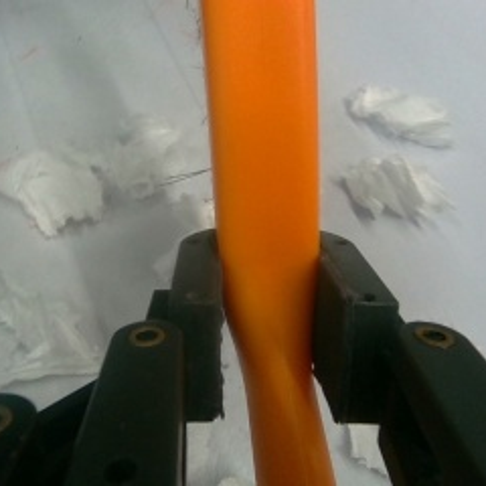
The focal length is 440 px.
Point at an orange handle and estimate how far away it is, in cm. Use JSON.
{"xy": [258, 31], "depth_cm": 7.9}
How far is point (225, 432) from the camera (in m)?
0.18
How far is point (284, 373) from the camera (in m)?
0.09
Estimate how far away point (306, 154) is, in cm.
8.5
